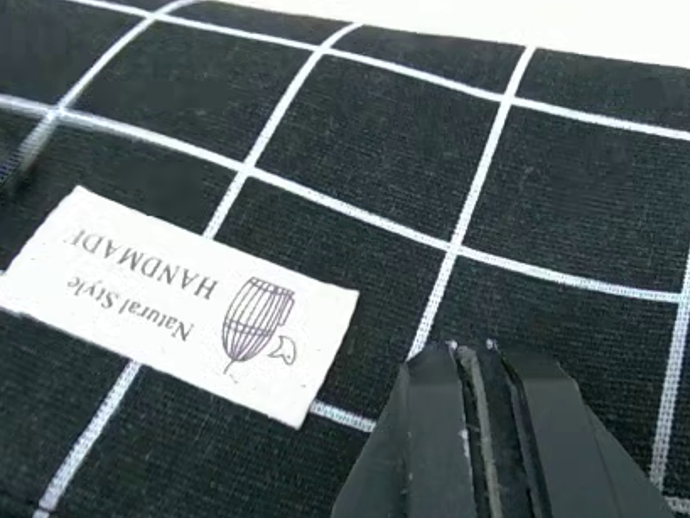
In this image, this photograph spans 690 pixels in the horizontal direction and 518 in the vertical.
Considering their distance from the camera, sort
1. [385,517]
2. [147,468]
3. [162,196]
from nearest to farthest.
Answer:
1. [385,517]
2. [147,468]
3. [162,196]

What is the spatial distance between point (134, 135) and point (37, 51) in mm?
41

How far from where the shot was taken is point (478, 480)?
0.063m

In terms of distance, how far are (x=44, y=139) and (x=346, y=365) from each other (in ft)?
0.269

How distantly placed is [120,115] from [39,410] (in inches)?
2.57

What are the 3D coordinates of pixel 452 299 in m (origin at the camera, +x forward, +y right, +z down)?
(0.111, 0.018, 0.007)

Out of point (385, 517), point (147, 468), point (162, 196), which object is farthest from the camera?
point (162, 196)

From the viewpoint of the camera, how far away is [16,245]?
0.126m

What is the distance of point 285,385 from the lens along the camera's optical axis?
104mm

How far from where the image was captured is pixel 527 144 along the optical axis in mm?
128

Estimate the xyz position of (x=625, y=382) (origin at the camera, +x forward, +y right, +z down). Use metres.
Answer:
(0.097, 0.043, 0.019)

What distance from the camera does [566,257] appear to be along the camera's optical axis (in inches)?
4.43

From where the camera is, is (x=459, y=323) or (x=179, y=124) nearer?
(x=459, y=323)

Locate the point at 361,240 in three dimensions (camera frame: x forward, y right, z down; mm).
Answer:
(120, 3, -3)

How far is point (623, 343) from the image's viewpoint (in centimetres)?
10.1

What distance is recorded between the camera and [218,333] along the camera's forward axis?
111mm

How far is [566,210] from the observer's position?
0.389ft

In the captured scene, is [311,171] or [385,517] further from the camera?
[311,171]

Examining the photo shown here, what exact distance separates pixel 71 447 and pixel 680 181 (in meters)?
0.112

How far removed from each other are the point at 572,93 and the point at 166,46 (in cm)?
8.9

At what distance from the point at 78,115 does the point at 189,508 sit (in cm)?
8.9

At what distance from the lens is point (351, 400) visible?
0.101 metres
